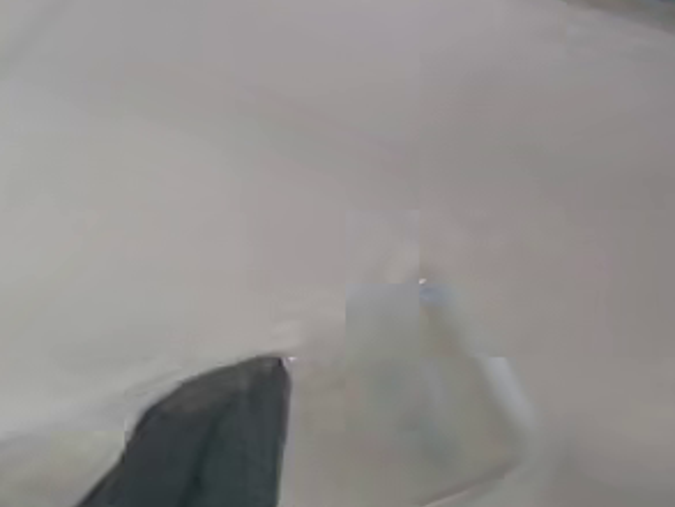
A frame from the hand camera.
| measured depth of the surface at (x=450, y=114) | 10.0 inches. |
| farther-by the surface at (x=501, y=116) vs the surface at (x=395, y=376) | 2.1 inches. |
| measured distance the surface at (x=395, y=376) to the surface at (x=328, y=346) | 0.7 inches. |
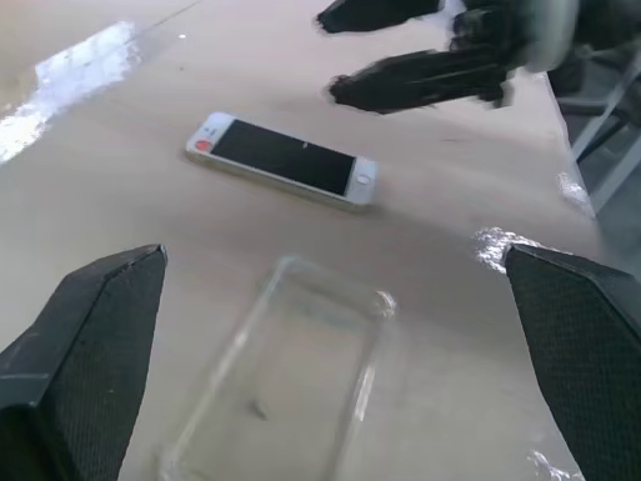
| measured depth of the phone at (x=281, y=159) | 12.6 inches. |
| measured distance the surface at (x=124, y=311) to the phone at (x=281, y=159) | 9.9 inches. |
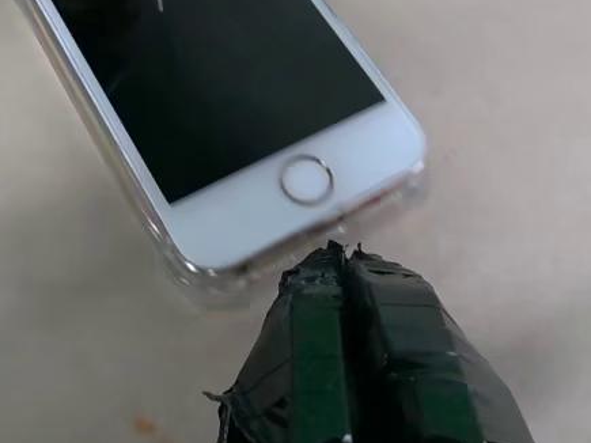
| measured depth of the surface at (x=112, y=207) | 4.2 inches. |
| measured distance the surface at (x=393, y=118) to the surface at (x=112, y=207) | 2.4 inches. |
